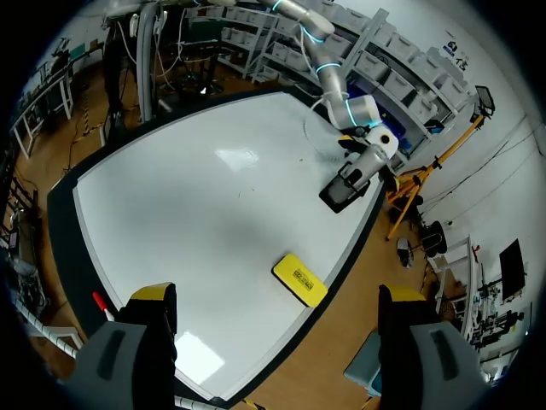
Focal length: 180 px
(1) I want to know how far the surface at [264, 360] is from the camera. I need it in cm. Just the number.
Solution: 23.4
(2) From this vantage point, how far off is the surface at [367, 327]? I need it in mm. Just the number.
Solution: 1093
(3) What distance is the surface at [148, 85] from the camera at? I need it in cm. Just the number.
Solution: 68.7
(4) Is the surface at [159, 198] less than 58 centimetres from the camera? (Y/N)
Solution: Y
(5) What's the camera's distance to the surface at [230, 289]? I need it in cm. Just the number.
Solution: 28.3
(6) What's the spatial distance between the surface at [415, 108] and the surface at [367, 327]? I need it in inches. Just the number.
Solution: 79.9
